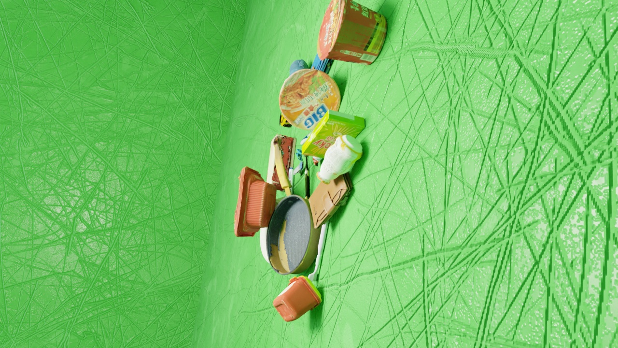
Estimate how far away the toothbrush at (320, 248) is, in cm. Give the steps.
Edges: (327, 222), (311, 281)
Physical size parallel to the image plane ≈ 13.9 cm
Size in pixels = √((327 − 311)² + (281 − 222)²) = 61 px
Focal length ≈ 440 px
Distance = focal length × physical size ÷ size in pixels = 440 × 13.9 ÷ 61 = 100.3 cm
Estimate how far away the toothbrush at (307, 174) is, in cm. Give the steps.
Edges: (307, 156), (307, 199)
Physical size parallel to the image plane ≈ 11.8 cm
Size in pixels = 199 − 156 = 43 px
Distance = focal length × physical size ÷ size in pixels = 440 × 11.8 ÷ 43 = 120.7 cm
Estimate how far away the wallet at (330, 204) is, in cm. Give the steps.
Edges: (348, 173), (312, 214)
Physical size parallel to the image plane ≈ 12.2 cm
Size in pixels = √((348 − 312)² + (214 − 173)²) = 55 px
Distance = focal length × physical size ÷ size in pixels = 440 × 12.2 ÷ 55 = 97.6 cm
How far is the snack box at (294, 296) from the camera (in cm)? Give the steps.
Edges: (277, 312), (314, 285)
Physical size parallel to the image plane ≈ 10.0 cm
Size in pixels = √((314 − 277)² + (312 − 285)²) = 46 px
Distance = focal length × physical size ÷ size in pixels = 440 × 10.0 ÷ 46 = 95.7 cm
